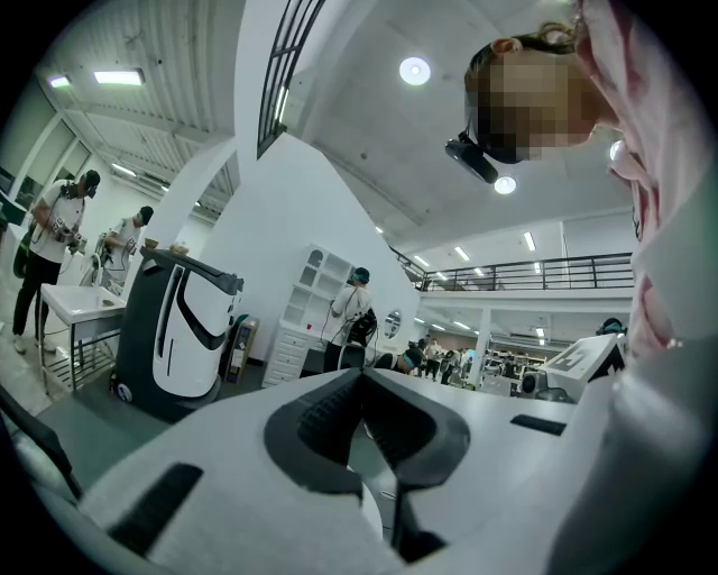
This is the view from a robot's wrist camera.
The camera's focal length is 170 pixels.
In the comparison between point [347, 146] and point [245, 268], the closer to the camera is point [245, 268].
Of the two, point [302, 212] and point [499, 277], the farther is point [499, 277].
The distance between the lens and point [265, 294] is 2.09 meters.
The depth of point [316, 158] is 2.52 meters.
